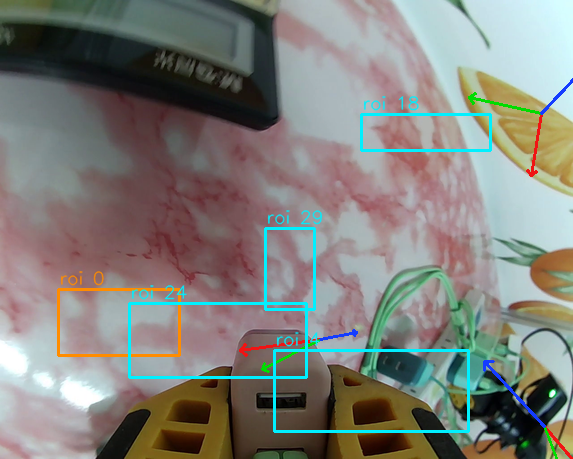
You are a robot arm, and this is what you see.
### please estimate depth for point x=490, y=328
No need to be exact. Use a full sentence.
From where the picture was taken, point x=490, y=328 is about 588 mm away.

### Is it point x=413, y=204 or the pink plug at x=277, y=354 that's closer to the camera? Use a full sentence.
Looking at point x=413, y=204 and the pink plug at x=277, y=354, the camera sits closer to the pink plug at x=277, y=354.

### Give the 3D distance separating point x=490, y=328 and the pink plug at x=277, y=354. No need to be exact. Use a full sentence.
distance from point x=490, y=328 to the pink plug at x=277, y=354 is roughly 779 mm

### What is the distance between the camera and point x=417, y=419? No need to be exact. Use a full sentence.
Along the camera's viewing axis, point x=417, y=419 is 56 mm out.

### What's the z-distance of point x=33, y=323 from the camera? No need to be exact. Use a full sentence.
Looking through the camera, point x=33, y=323 is about 88 mm away.

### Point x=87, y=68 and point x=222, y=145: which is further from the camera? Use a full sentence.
Comparing point x=222, y=145 and point x=87, y=68, the more distant object is point x=222, y=145.

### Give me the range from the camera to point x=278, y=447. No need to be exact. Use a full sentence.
The camera depth at point x=278, y=447 is 66 mm.

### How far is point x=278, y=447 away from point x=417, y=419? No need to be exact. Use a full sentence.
The distance separating point x=278, y=447 and point x=417, y=419 is roughly 37 mm.

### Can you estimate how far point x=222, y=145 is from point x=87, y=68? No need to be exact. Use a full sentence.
Measured in 3D, the distance from point x=87, y=68 to point x=222, y=145 is 78 mm.

